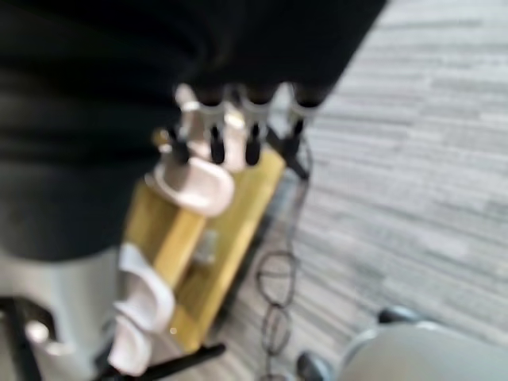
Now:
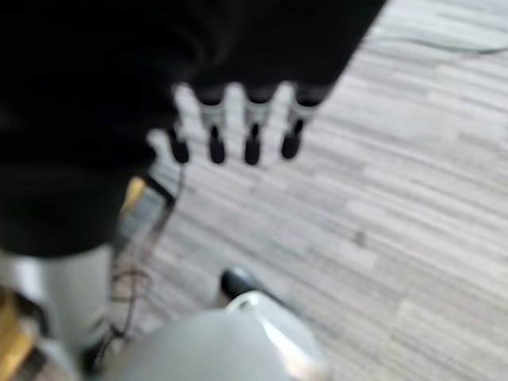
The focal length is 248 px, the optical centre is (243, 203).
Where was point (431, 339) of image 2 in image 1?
out of view
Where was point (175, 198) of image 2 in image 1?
[308, 174]
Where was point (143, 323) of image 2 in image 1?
[302, 289]
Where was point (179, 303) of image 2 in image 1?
[335, 271]
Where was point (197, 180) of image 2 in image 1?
[327, 152]
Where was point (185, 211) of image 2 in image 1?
[321, 185]
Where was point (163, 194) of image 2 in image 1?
[296, 170]
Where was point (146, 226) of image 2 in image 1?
[286, 204]
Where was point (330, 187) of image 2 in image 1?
[505, 126]
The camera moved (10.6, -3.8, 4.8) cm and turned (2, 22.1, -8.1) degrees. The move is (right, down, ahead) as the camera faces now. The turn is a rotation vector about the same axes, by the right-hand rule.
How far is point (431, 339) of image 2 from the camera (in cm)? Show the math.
Same point in image 1: out of view, so can't triangulate
Estimated depth ~ 50.1 cm
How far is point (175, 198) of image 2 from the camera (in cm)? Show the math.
Same point in image 1: (308, 174)
Lens distortion: small
With the camera's turn undone = (308, 174) rotated by (-2, -22.1, 8.1) degrees = (214, 186)
Disparity in x = 214 - 175 = 39 px
Pixels from centre = 214 - 243 = -29 px
Depth = (focal length * move right - pixels from centre * move ahead) / disparity = (248 * 10.6 - (-29) * 4.8) / 39 = (2628.8 - (-139.2)) / 39 = 2768 / 39 = 71.0 cm
